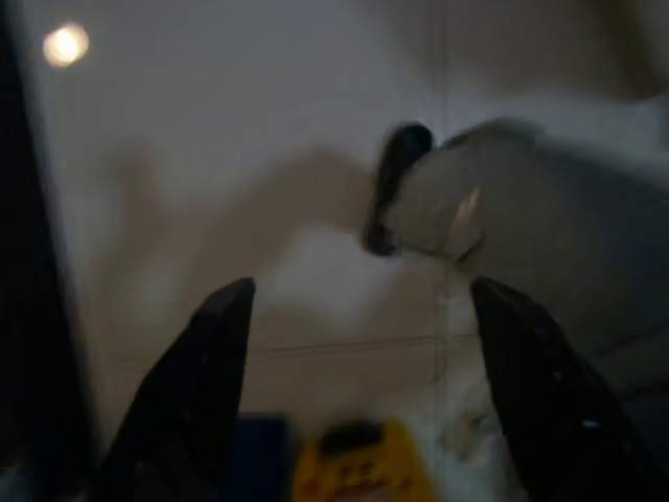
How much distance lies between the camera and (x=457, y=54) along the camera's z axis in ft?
1.90

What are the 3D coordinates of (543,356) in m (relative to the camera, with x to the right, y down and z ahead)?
(0.037, 0.019, 0.076)

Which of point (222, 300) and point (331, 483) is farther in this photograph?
point (331, 483)

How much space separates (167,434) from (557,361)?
66 mm

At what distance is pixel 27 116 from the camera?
1.833 ft

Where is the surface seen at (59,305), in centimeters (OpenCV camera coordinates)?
(-40.4, 8.2, 61.2)

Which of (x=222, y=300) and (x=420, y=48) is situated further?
(x=420, y=48)

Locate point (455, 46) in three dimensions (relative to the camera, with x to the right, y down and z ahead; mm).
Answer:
(160, -277, 577)

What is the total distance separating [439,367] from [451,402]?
0.07 meters

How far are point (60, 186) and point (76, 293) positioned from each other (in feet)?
0.50

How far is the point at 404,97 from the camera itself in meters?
0.58

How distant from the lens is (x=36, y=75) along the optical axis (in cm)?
55.1

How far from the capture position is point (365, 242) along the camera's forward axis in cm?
62.9

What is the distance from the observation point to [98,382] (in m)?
0.65

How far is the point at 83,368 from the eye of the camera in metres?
0.64

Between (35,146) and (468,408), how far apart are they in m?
0.77

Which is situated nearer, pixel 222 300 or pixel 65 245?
pixel 222 300

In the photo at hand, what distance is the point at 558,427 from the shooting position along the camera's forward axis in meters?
0.07

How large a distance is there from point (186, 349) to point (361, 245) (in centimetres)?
55.4

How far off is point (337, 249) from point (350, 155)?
136 mm

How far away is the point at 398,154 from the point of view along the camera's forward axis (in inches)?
23.49
